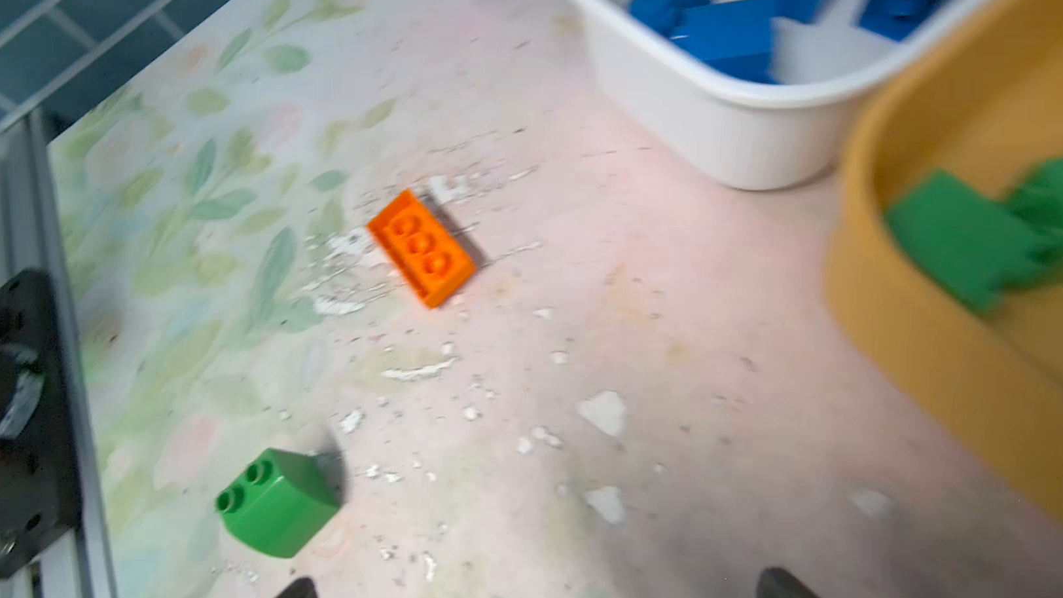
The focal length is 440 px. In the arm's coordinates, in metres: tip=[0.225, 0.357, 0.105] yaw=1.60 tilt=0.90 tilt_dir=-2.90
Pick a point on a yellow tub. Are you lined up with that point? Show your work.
Yellow tub: at (1035, 86)
Spot straight below the gripper: (585, 574)
Gap right in the image ≈ 0.202 m
Gap up in the image ≈ 0.178 m
Image right, in the arm's axes = (cos(yaw), sin(yaw)) = (cos(1.60), sin(1.60)) = (-0.029, 1.000)
Image up, in the arm's axes = (-sin(yaw), cos(yaw)) = (-1.000, -0.029)
Move = gap right × image right + gap up × image up = 0.202 × (-0.029, 1.000) + 0.178 × (-1.000, -0.029) = (-0.184, 0.197) m
Goal = tip + move = (0.225, 0.357) + (-0.184, 0.197) = (0.041, 0.554) m
Length of the move = √((-0.184)² + 0.197²) = 0.270 m
Lined up (within 0.02 m)? 0.270 ≥ 0.02, so no
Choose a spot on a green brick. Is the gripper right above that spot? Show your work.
Green brick: at (275, 506)
Spot straight below the gripper: (585, 574)
Gap right in the image ≈ -0.128 m
Gap up in the image ≈ 0.025 m
Image right, in the arm's axes = (cos(yaw), sin(yaw)) = (cos(1.60), sin(1.60)) = (-0.029, 1.000)
Image up, in the arm's axes = (-sin(yaw), cos(yaw)) = (-1.000, -0.029)
Move = gap right × image right + gap up × image up = -0.128 × (-0.029, 1.000) + 0.025 × (-1.000, -0.029) = (-0.021, -0.129) m
Goal = tip + move = (0.225, 0.357) + (-0.021, -0.129) = (0.204, 0.228) m
Length of the move = √((-0.021)² + (-0.129)²) = 0.131 m
Lined up (within 0.02 m)? 0.131 ≥ 0.02, so no
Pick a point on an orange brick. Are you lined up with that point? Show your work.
Orange brick: at (432, 261)
Spot straight below the gripper: (585, 574)
Gap right in the image ≈ -0.072 m
Gap up in the image ≈ 0.138 m
Image right, in the arm's axes = (cos(yaw), sin(yaw)) = (cos(1.60), sin(1.60)) = (-0.029, 1.000)
Image up, in the arm's axes = (-sin(yaw), cos(yaw)) = (-1.000, -0.029)
Move = gap right × image right + gap up × image up = -0.072 × (-0.029, 1.000) + 0.138 × (-1.000, -0.029) = (-0.136, -0.076) m
Goal = tip + move = (0.225, 0.357) + (-0.136, -0.076) = (0.089, 0.281) m
Length of the move = √((-0.136)² + (-0.076)²) = 0.156 m
Lined up (within 0.02 m)? 0.156 ≥ 0.02, so no
